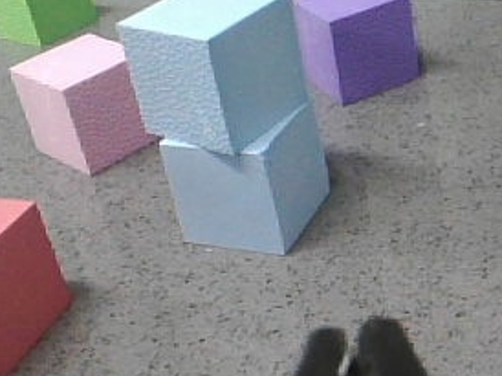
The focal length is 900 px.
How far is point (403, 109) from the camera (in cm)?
56.9
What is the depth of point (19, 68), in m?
0.555
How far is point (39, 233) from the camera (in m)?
0.418
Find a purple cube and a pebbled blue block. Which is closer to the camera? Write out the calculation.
Purple cube: at (356, 33), depth ~ 56.8 cm
Pebbled blue block: at (255, 199), depth ~ 44.0 cm
Depths: 44.0 < 56.8
Answer: pebbled blue block
